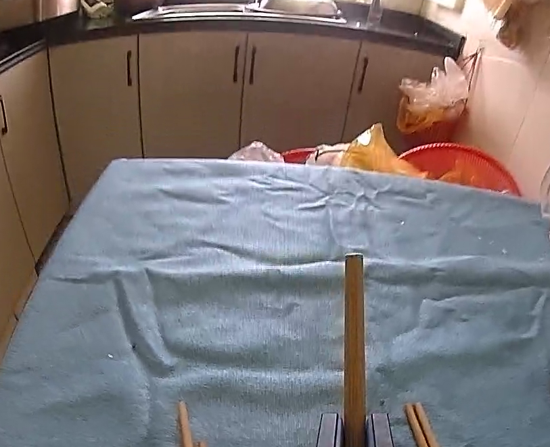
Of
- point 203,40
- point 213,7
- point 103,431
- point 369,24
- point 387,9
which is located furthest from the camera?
point 387,9

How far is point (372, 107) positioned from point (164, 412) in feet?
4.435

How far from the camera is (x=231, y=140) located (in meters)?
1.508

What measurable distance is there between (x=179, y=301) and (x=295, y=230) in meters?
0.147

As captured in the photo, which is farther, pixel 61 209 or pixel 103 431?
pixel 61 209

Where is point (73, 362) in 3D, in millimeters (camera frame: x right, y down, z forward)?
(-159, 95, 281)

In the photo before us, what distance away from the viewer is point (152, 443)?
0.235 meters

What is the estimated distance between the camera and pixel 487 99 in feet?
3.531

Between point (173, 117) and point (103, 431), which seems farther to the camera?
point (173, 117)

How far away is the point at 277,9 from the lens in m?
1.389

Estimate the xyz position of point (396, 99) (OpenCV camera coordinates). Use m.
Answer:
(0.406, -0.457, 1.398)

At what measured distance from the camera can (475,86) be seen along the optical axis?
115.8 cm

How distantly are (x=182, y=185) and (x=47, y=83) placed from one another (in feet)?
3.980

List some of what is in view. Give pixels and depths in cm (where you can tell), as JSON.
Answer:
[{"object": "stick", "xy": [354, 355]}, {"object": "blue towel", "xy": [237, 301], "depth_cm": 34.3}]

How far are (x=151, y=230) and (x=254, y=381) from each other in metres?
0.204

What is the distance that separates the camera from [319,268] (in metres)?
0.383

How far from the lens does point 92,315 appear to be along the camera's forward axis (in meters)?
0.320

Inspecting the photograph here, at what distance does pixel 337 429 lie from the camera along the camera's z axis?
0.102m
